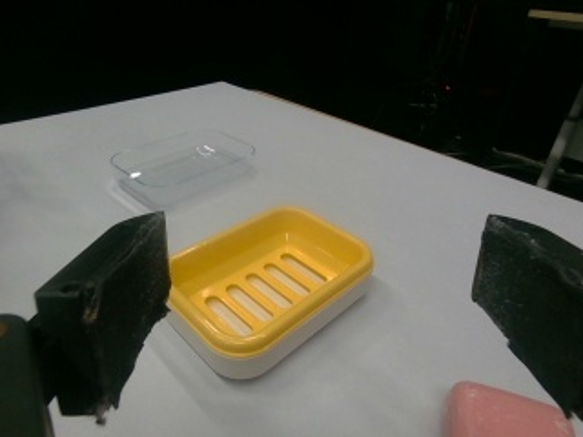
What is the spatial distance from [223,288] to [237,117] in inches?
15.08

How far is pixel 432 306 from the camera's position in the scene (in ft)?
0.920

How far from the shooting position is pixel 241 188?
41.0cm

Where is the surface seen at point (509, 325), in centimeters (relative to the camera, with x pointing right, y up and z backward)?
(4.6, -2.3, -8.5)

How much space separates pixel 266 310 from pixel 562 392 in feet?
0.643

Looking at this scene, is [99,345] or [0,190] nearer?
[99,345]

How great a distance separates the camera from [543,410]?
0.185m

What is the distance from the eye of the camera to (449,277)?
0.308 meters

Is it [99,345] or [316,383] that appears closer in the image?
[99,345]

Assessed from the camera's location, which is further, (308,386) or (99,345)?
(308,386)

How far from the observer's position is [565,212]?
0.402 meters

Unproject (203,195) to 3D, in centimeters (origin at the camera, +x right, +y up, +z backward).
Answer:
(-8.8, 2.3, -39.4)

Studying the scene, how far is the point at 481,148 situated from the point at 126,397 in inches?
68.09

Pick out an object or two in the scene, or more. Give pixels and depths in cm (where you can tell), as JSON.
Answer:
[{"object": "pink soap bar", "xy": [507, 414], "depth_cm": 18.3}, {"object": "clear plastic lid", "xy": [183, 161]}]

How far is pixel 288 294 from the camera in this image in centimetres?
26.8

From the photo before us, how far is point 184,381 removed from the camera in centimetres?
22.0

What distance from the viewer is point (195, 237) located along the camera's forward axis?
1.094 feet

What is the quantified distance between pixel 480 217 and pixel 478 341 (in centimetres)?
16.4
